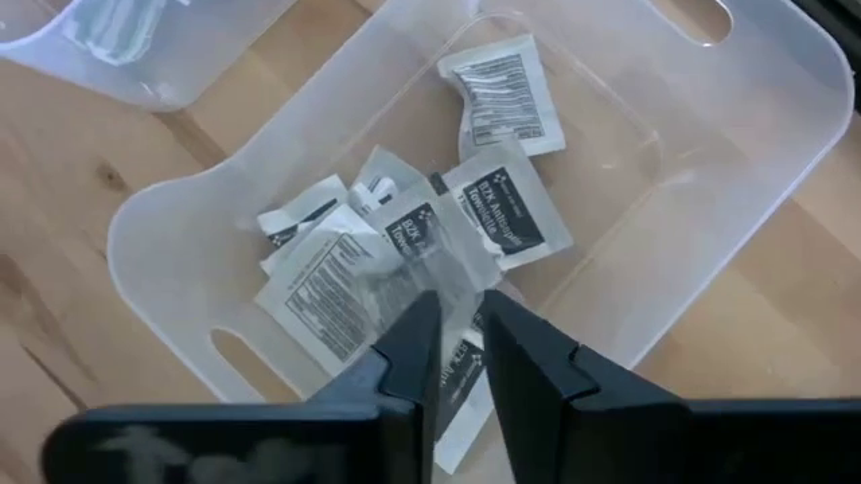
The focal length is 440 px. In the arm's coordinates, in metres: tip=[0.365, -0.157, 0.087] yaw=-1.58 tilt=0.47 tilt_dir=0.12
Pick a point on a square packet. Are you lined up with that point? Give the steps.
Square packet: pixel (437, 262)
Where the gripper would land: (465, 303)
Error right in the picture ≈ -0.010 m
Error up in the picture ≈ 0.015 m
Picture right, in the arm's axes = (cos(yaw), sin(yaw)) = (cos(-1.58), sin(-1.58)) = (-0.009, -1.000)
Picture up, in the arm's axes = (-sin(yaw), cos(yaw)) = (1.000, -0.009)
Move = error right × picture right + error up × picture up = -0.010 × (-0.009, -1.000) + 0.015 × (1.000, -0.009) = (0.015, 0.010) m
Goal = tip + move = (0.365, -0.157) + (0.015, 0.010) = (0.380, -0.147) m
Length of the move = √(0.015² + 0.010²) = 0.018 m
Lined up (within 0.02 m)? 0.018 < 0.02, so yes
